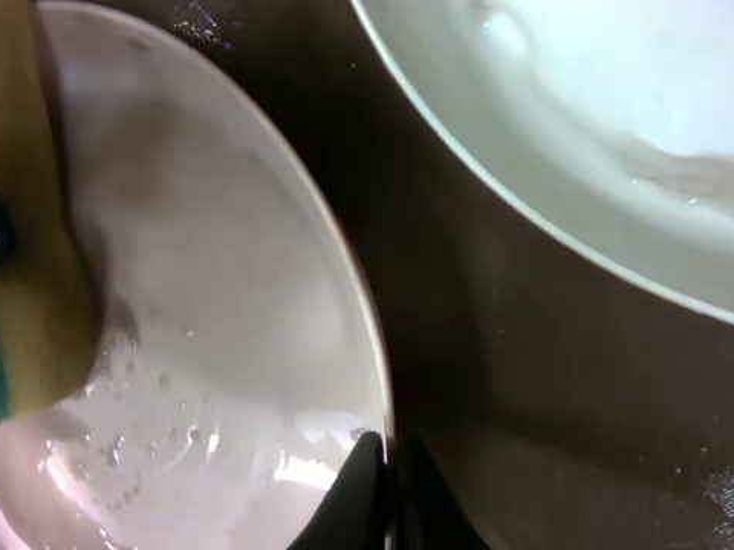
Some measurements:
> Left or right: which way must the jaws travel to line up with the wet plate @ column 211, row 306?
Left
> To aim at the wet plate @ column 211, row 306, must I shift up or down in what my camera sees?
Up
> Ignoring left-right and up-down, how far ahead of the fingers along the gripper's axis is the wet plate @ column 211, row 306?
About 1.3 inches
